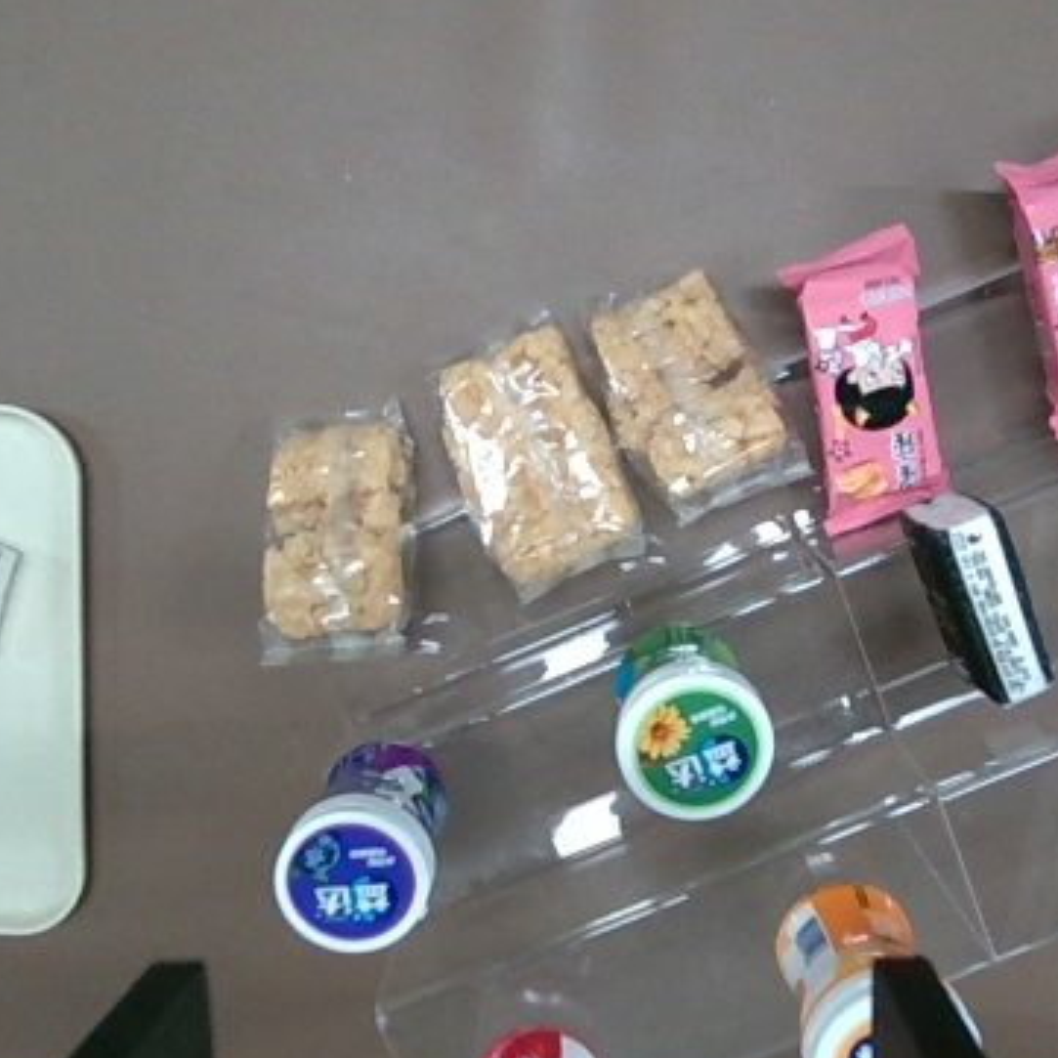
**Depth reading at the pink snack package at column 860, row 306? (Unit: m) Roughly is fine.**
~0.47 metres

